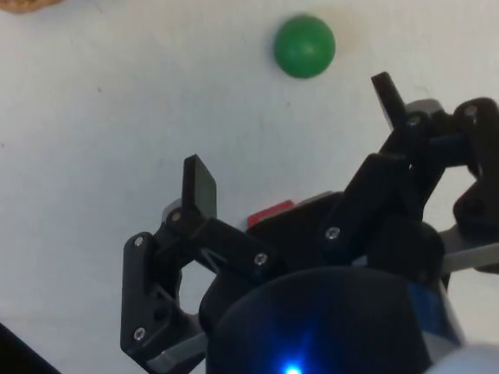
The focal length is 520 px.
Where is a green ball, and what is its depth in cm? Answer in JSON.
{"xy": [303, 44], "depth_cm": 35.9}
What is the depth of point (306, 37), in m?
0.358
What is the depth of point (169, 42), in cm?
40.1
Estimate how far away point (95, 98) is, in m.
0.436
